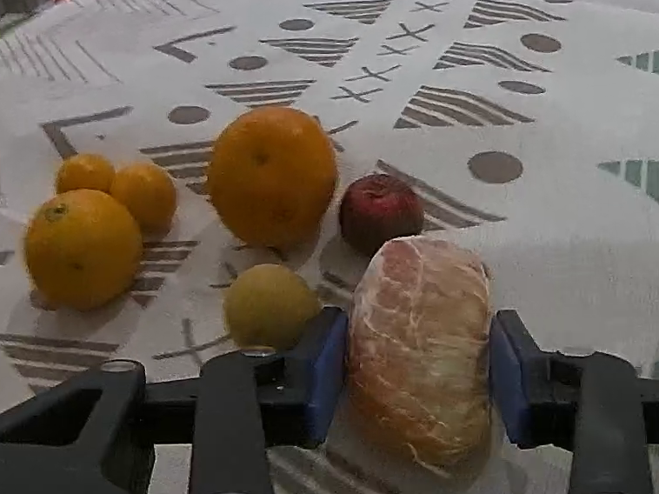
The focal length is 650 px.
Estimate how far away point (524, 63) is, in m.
0.27
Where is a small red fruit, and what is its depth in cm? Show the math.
Position in the image: (382, 208)
Edges: (340, 229), (414, 193)
Span in pixels = √((414 − 340)² + (229 − 193)²) = 82 px
Real span ≈ 2.5 cm
Depth = focal length × real span ÷ span in pixels = 650 × 2.5 ÷ 82 = 19.8 cm
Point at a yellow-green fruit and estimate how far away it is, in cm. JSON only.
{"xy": [271, 302], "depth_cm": 15.9}
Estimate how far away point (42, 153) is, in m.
0.25
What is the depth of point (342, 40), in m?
0.31
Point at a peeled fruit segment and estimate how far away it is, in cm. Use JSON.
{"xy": [421, 314], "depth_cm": 12.1}
